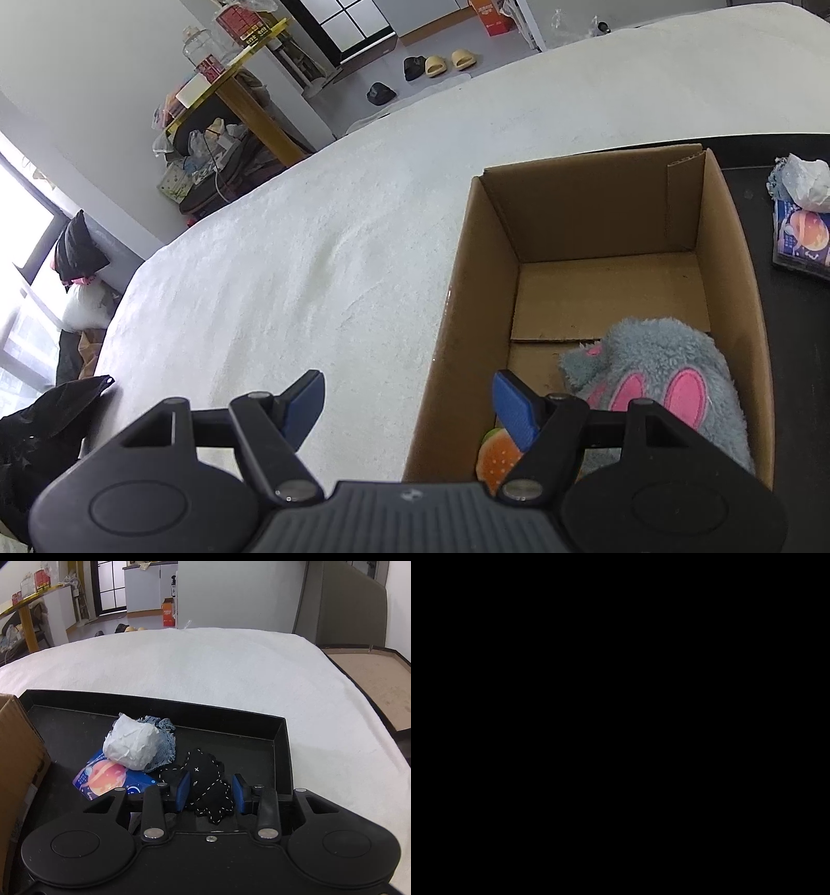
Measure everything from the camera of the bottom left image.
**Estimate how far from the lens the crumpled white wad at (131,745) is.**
143 mm.

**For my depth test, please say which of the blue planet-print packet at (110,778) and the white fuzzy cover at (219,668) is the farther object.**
The white fuzzy cover.

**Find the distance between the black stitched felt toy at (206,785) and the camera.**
142 mm.

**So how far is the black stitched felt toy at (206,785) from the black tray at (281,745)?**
81 mm.

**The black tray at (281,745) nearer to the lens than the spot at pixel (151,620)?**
Yes.

